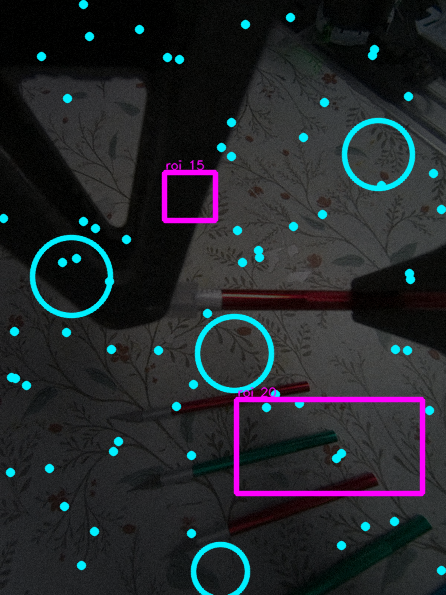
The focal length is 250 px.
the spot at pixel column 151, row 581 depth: 155 mm
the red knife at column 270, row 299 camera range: 86 mm
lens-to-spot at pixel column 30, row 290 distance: 217 mm
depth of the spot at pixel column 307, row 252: 210 mm
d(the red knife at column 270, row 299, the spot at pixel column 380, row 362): 143 mm
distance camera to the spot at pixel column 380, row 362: 183 mm
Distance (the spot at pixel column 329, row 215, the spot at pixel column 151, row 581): 290 mm
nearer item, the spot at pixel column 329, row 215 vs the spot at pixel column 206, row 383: The spot at pixel column 206, row 383
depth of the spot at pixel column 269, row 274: 207 mm
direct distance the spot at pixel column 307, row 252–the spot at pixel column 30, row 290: 226 mm
